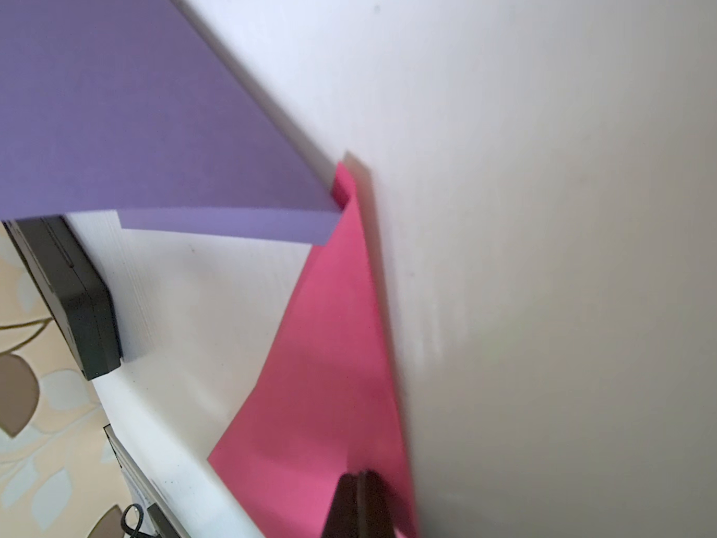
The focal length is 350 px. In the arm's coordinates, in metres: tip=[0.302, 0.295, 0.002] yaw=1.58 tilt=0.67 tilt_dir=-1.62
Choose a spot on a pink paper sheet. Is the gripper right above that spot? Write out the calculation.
Pink paper sheet: at (324, 368)
Going straight down, the gripper lands at: (358, 493)
Error right in the image ≈ -0.011 m
Error up in the image ≈ 0.035 m
Image right, in the arm's axes = (cos(yaw), sin(yaw)) = (cos(1.58), sin(1.58)) = (-0.009, 1.000)
Image up, in the arm's axes = (-sin(yaw), cos(yaw)) = (-1.000, -0.009)
Move = error right * image right + error up * image up = -0.011 * (-0.009, 1.000) + 0.035 * (-1.000, -0.009) = (-0.035, -0.011) m
New position = tip + move = (0.302, 0.295) + (-0.035, -0.011) = (0.267, 0.284) m
Length of the move = sqrt((-0.035)^2 + (-0.011)^2) = 0.037 m
Lined up (within 0.02 m)? 0.037 >= 0.02, so no
